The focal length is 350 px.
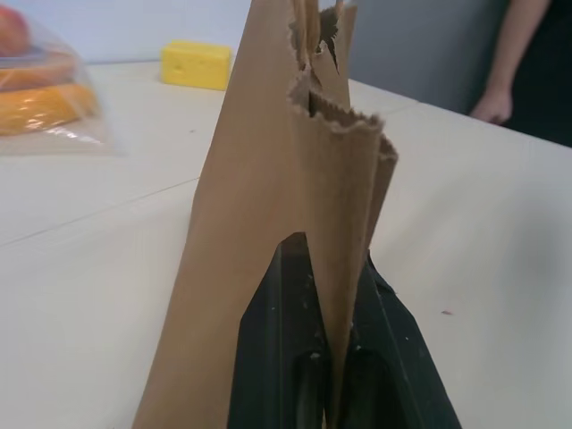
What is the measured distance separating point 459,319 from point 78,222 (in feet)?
0.83

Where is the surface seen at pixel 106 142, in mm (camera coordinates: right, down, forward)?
(-175, -71, 341)

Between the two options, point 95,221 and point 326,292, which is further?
point 95,221

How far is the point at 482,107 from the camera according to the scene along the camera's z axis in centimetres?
85.7

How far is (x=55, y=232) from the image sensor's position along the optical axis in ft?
0.74

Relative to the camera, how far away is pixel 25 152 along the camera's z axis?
0.30 m

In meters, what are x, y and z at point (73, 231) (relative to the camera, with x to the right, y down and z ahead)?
(-0.139, 0.011, 0.228)

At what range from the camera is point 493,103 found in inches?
33.20

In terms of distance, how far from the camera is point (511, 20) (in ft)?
2.68

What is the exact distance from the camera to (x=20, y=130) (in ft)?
1.03

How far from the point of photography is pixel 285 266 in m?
0.07

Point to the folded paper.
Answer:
(304, 180)

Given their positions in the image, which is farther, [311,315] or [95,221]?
[95,221]

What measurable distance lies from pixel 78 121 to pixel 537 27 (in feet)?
3.26

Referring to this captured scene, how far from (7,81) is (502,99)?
0.95m

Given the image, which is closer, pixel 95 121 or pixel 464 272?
pixel 464 272

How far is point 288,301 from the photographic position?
64mm
